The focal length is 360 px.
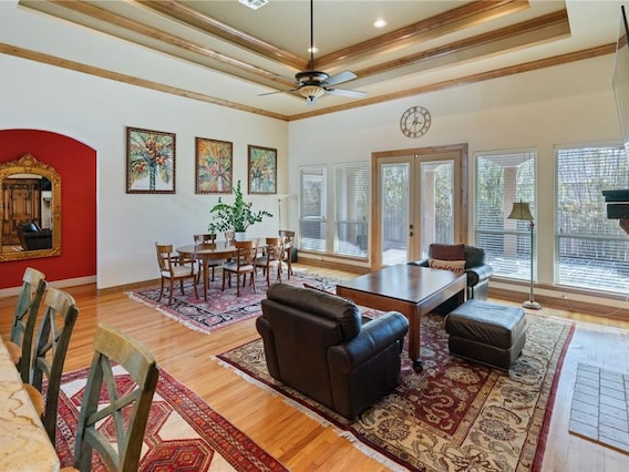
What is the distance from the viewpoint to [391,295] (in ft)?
11.0

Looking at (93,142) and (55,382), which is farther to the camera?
(93,142)

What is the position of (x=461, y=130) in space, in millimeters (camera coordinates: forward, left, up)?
(5980, -2404, 1736)

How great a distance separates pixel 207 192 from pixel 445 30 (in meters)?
4.81

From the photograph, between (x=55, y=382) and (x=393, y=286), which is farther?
(x=393, y=286)

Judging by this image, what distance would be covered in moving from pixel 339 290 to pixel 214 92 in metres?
4.76

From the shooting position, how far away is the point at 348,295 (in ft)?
12.0

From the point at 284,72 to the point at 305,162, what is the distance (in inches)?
100

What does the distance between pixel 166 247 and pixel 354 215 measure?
3.94 meters

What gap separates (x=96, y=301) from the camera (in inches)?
207

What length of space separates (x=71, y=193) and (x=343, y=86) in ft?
17.0

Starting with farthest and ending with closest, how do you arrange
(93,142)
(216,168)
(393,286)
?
1. (216,168)
2. (93,142)
3. (393,286)

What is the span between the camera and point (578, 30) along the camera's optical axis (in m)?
4.25

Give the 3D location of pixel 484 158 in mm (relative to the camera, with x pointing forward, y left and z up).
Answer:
(5819, -2706, 1228)

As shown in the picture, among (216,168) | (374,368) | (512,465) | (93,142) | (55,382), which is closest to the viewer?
(55,382)

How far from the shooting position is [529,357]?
3456mm

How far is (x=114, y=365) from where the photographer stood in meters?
3.23

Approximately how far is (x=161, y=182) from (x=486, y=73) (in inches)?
220

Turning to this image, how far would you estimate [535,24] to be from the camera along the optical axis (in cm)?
455

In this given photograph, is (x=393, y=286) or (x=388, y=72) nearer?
(x=393, y=286)

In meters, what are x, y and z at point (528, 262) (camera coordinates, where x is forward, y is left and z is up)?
(5.47, -3.20, -0.39)

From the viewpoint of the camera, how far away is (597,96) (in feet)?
15.7

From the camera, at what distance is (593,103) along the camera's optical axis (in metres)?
4.82
